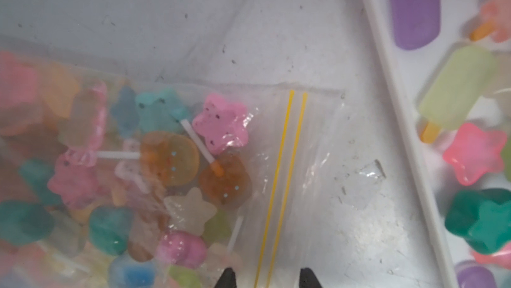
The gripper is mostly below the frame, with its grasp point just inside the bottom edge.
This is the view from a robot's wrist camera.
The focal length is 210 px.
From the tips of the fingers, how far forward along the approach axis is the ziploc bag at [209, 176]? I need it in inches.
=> It's 0.6 in.
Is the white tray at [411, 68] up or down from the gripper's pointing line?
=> In the gripper frame, the vertical direction toward the white tray at [411, 68] is up.
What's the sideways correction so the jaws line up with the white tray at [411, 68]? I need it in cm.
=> My estimate is 5.4 cm to the right.
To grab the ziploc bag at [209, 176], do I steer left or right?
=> Confirmed: left.
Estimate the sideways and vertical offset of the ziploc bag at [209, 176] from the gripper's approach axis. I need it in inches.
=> Go 1.0 in to the left and 1.6 in up.
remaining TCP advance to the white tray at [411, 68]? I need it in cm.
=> It's 2.5 cm.
